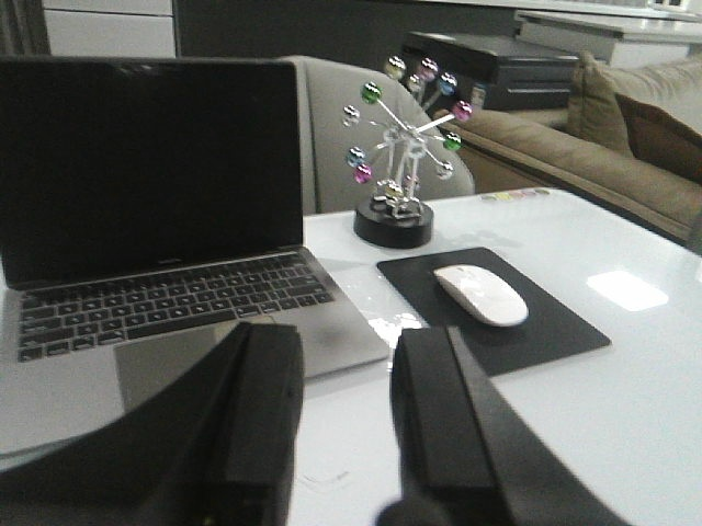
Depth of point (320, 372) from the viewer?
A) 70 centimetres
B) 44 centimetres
B
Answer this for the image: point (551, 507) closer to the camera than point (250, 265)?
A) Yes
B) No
A
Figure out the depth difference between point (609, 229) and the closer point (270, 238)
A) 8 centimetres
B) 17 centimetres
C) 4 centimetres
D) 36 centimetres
B
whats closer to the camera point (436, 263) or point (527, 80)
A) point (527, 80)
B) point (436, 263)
B
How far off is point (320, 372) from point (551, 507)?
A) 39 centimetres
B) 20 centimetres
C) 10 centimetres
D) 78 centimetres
A
